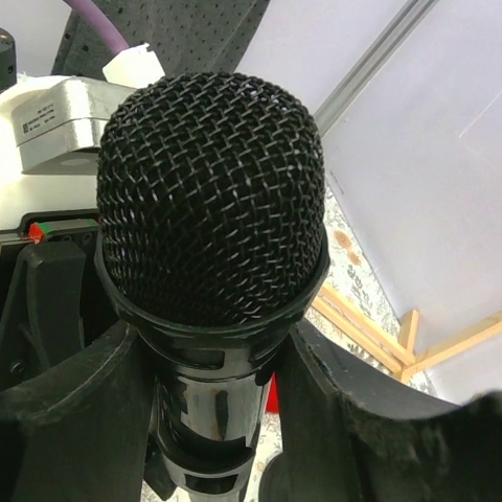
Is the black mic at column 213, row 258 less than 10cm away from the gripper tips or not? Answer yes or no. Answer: yes
